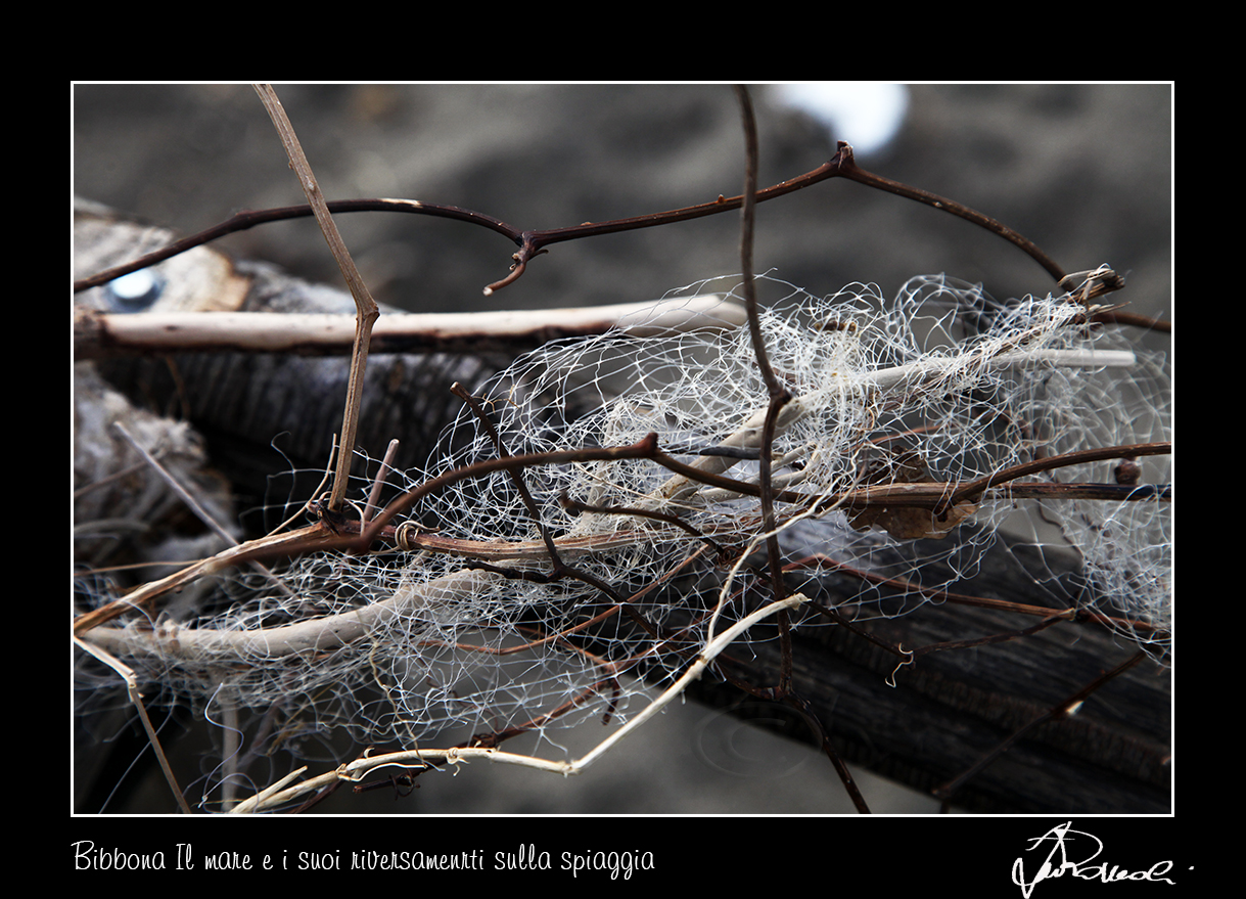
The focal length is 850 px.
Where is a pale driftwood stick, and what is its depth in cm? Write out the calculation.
Location: (387, 329)
Edge pixels: (74, 340), (741, 319)
Size in pixels = √((741 − 74)² + (340 − 319)²) = 667 px
Physical size ≈ 29.0 cm
Distance = focal length × physical size ÷ size in pixels = 850 × 29.0 ÷ 667 = 37.0 cm
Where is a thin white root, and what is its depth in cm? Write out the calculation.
Location: (511, 758)
Edge pixels: (237, 813), (805, 598)
Size in pixels = √((805 − 237)² + (813 − 598)²) = 607 px
Physical size ≈ 17.5 cm
Distance = focal length × physical size ÷ size in pixels = 850 × 17.5 ÷ 607 = 24.5 cm
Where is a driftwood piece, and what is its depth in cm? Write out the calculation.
Location: (978, 699)
Edge pixels: (732, 654), (1169, 732)
Size in pixels = √((1169 − 732)² + (732 − 654)²) = 444 px
Physical size ≈ 18.6 cm
Distance = focal length × physical size ÷ size in pixels = 850 × 18.6 ÷ 444 = 35.6 cm
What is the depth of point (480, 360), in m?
0.379
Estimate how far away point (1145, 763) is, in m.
0.352
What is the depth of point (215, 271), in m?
0.465
